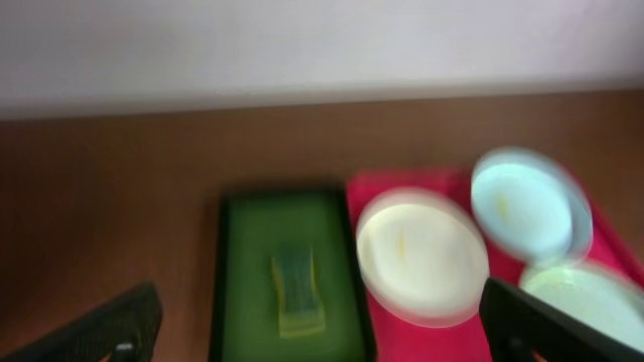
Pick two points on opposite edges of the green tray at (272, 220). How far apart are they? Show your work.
True span ≈ 19.3 cm
Edge pixels: (216, 275), (359, 275)
Span in pixels = 359 - 216 = 143 px
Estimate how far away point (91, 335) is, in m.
0.066
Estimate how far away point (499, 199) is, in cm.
53.7
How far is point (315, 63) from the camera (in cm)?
63.8
